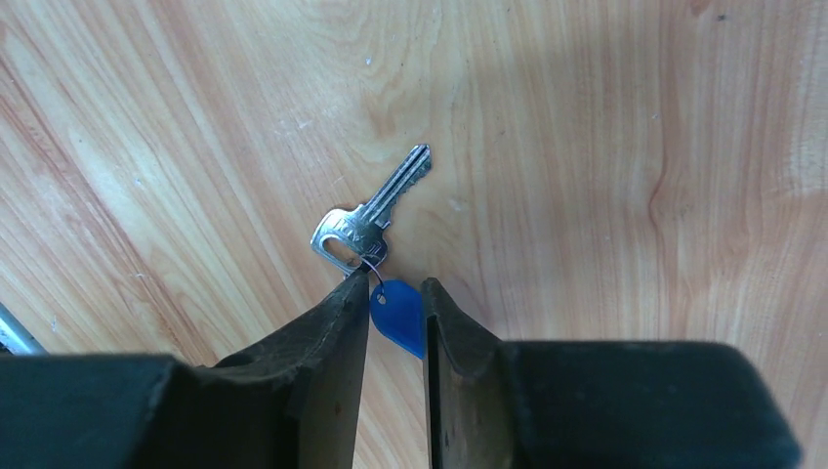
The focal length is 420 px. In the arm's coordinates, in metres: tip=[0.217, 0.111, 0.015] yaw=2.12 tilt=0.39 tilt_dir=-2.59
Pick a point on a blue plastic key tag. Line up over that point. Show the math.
Blue plastic key tag: pixel (394, 308)
Going straight down, the gripper lands at: (393, 280)
Offset right in the picture ≈ 0.001 m
Offset up in the picture ≈ -0.009 m
Picture right, in the arm's axes = (cos(yaw), sin(yaw)) = (cos(2.12), sin(2.12)) = (-0.522, 0.853)
Picture up, in the arm's axes = (-sin(yaw), cos(yaw)) = (-0.853, -0.522)
Move = offset right × picture right + offset up × picture up = 0.001 × (-0.522, 0.853) + (-0.009) × (-0.853, -0.522) = (0.007, 0.006) m
New position = tip + move = (0.217, 0.111) + (0.007, 0.006) = (0.224, 0.117) m
Distance to move = √(0.007² + 0.006²) = 0.009 m
Already lined up (within 0.02 m)? 0.009 < 0.02, so yes
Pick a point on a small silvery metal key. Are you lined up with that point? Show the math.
Small silvery metal key: pixel (354, 227)
Going straight down, the gripper lands at: (393, 280)
Offset right in the picture ≈ -0.012 m
Offset up in the picture ≈ 0.020 m
Picture right, in the arm's axes = (cos(yaw), sin(yaw)) = (cos(2.12), sin(2.12)) = (-0.522, 0.853)
Picture up, in the arm's axes = (-sin(yaw), cos(yaw)) = (-0.853, -0.522)
Move = offset right × picture right + offset up × picture up = -0.012 × (-0.522, 0.853) + 0.020 × (-0.853, -0.522) = (-0.011, -0.021) m
New position = tip + move = (0.217, 0.111) + (-0.011, -0.021) = (0.206, 0.090) m
Distance to move = √((-0.011)² + (-0.021)²) = 0.024 m
Lined up (within 0.02 m)? 0.024 ≥ 0.02, so no
